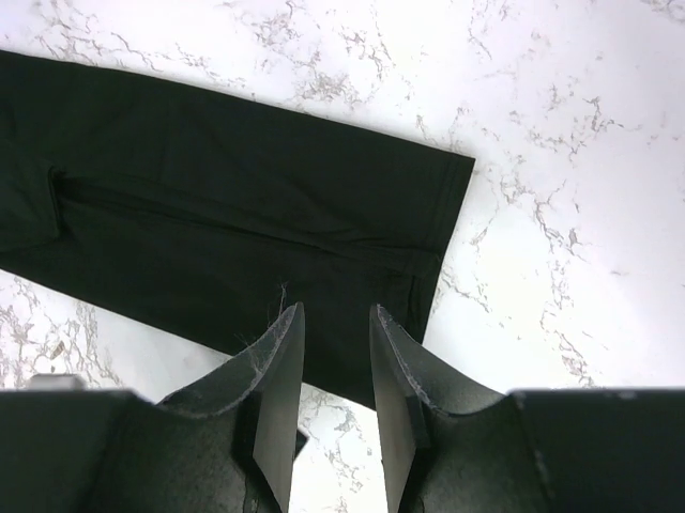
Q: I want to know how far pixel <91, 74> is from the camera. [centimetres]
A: Approximately 40.1 cm.
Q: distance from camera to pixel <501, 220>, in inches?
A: It's about 12.6 in away.
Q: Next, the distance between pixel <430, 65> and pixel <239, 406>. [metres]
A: They're about 0.325 m apart.
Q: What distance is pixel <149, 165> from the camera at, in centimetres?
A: 38.9 cm, roughly.
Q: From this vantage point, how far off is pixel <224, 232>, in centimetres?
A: Somewhere near 37.1 cm.
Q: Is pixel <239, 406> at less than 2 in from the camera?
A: No.
